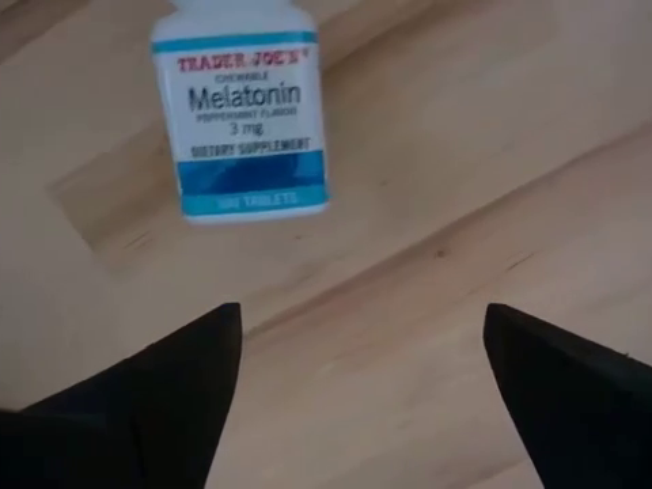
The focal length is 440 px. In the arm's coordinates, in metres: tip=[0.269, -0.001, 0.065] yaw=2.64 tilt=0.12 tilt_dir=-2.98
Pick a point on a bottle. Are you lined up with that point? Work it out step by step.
Bottle: pixel (235, 46)
Going straight down, the gripper lands at: (337, 245)
Offset right in the picture ~ -0.033 m
Offset up in the picture ~ 0.069 m
Picture right, in the arm's axes = (cos(yaw), sin(yaw)) = (cos(2.64), sin(2.64)) = (-0.877, 0.481)
Picture up, in the arm's axes = (-sin(yaw), cos(yaw)) = (-0.481, -0.877)
Move = offset right * picture right + offset up * picture up = -0.033 * (-0.877, 0.481) + 0.069 * (-0.481, -0.877) = (-0.004, -0.076) m
New position = tip + move = (0.269, -0.001) + (-0.004, -0.076) = (0.265, -0.077) m
Length of the move = sqrt((-0.004)**2 + (-0.076)**2) = 0.076 m
Lined up (within 0.02 m)? 0.076 >= 0.02, so no
